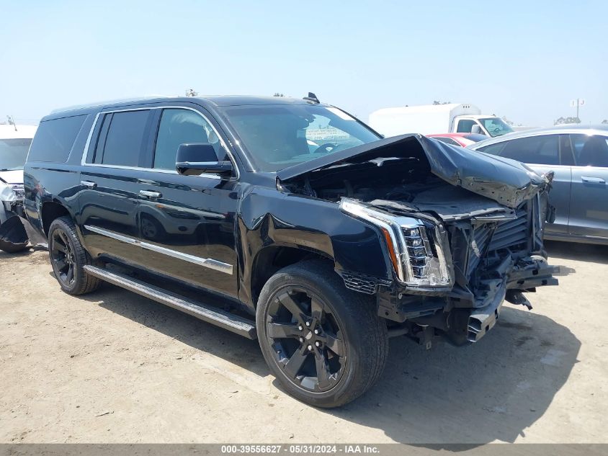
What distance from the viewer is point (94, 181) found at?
5.08 m

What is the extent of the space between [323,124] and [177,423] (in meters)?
2.66

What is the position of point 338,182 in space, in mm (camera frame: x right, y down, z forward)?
(241, -320, 3736)

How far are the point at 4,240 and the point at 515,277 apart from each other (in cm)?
714

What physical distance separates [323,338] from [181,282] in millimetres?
1585

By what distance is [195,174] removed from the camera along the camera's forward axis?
12.4 feet

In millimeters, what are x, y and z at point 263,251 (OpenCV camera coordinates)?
(-276, 156, 3592)

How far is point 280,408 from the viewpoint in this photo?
11.3 feet

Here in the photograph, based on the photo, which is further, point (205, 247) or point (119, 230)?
point (119, 230)

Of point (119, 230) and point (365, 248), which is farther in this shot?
point (119, 230)

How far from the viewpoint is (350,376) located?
10.3ft

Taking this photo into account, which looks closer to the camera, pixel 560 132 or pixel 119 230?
pixel 119 230

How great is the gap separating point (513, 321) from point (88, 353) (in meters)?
3.66

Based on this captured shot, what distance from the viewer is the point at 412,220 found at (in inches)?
116

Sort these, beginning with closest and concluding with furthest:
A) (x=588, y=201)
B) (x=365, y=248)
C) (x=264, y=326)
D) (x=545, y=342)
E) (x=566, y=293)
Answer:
(x=365, y=248) → (x=264, y=326) → (x=545, y=342) → (x=566, y=293) → (x=588, y=201)

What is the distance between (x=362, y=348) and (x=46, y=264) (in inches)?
231

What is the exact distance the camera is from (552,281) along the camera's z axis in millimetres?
3800

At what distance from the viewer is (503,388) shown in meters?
3.59

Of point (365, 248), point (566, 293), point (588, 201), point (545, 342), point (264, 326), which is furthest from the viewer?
point (588, 201)

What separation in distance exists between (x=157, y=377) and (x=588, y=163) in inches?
217

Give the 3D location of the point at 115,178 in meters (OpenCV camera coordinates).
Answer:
(-1.70, -0.45, 4.79)

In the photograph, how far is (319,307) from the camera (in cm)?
327

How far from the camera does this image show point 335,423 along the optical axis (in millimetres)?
3252
